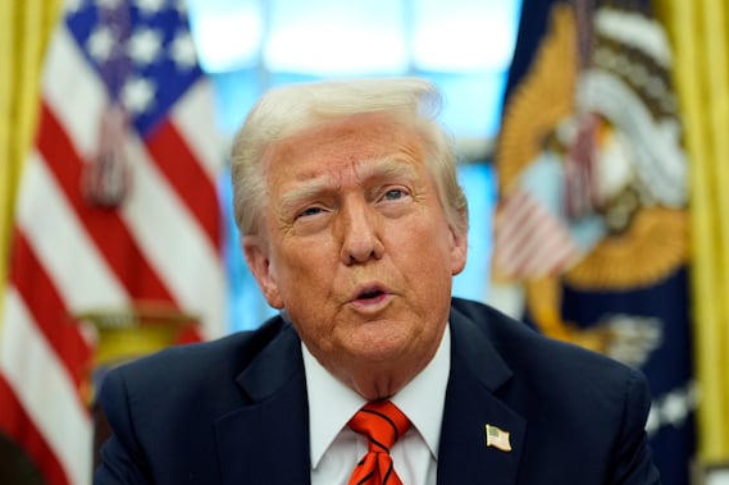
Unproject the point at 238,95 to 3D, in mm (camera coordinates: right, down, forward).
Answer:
(-507, -595, 9221)

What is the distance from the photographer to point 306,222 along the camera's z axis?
3.45m

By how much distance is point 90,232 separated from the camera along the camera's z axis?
8432 millimetres

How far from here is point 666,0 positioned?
8781 millimetres

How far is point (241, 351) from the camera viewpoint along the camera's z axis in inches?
153

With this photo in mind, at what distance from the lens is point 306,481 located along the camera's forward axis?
3.46 m

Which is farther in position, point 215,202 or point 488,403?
point 215,202

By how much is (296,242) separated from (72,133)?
5.07 m

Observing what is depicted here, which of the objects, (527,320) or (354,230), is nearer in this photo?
(354,230)

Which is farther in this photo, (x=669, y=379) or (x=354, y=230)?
(x=669, y=379)

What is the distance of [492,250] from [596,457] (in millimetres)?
4970

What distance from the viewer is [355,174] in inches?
133

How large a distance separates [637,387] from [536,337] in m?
0.25

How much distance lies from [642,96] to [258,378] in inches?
195

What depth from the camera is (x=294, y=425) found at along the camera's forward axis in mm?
3586

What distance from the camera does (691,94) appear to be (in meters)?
8.52

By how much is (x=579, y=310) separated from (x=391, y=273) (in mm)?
5299

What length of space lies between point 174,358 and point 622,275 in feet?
15.9

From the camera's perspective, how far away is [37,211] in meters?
8.34

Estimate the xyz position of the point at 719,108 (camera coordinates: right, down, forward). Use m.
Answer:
(1.31, -0.50, 8.44)

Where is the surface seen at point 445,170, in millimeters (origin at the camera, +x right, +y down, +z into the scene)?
(128, -113, 3611)
